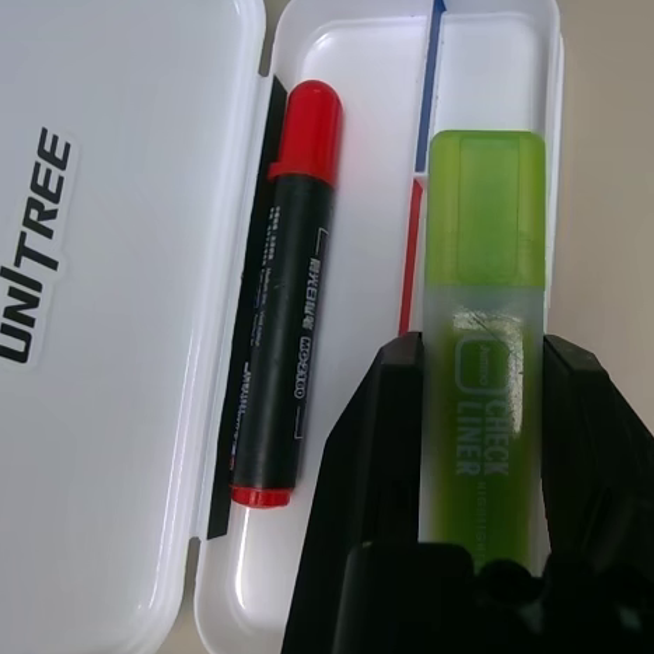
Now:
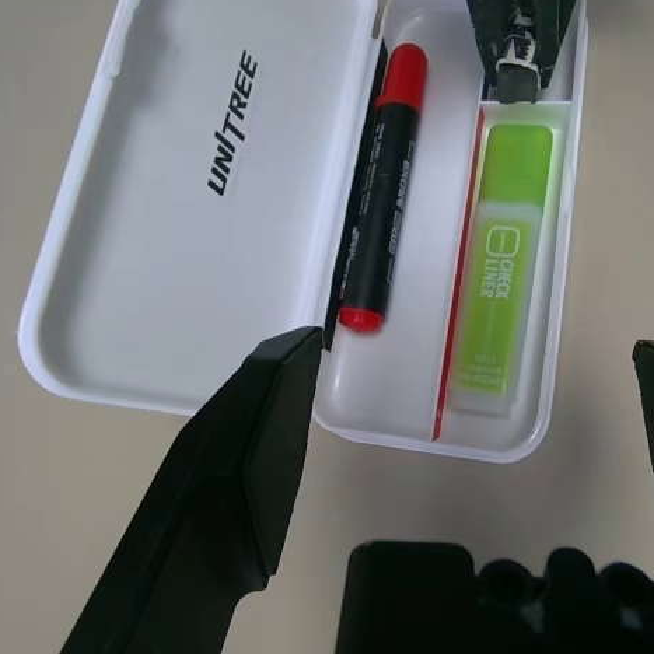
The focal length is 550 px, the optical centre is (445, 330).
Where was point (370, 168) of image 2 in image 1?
[263, 275]
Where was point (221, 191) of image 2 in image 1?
[23, 356]
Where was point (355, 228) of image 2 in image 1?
[245, 367]
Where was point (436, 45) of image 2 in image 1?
[352, 79]
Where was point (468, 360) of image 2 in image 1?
hidden
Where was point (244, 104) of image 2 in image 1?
[52, 213]
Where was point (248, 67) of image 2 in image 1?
[54, 154]
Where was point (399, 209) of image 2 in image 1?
[308, 332]
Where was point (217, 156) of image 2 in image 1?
[9, 304]
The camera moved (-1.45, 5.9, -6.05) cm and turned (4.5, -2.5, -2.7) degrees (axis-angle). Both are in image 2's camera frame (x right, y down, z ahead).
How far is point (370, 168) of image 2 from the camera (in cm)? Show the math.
In image 1: (263, 275)
Lens distortion: small
With the camera's turn undone = (263, 275) rotated by (-4.5, 2.5, 2.7) degrees = (292, 311)
Disparity in y = 311 - 168 = 143 px
Pixels from centre = 311 - 330 = -19 px
Depth = (focal length * move down - pixels from centre * move ahead) / disparity = (550 * 5.9 - (-19) * (-6.05)) / 143 = (3245 - 114.95) / 143 = 3130.05 / 143 = 21.9 cm
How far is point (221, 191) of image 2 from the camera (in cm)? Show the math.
In image 1: (23, 356)
Lens distortion: too large to triangulate
Depth by eye ≈ 18.6 cm
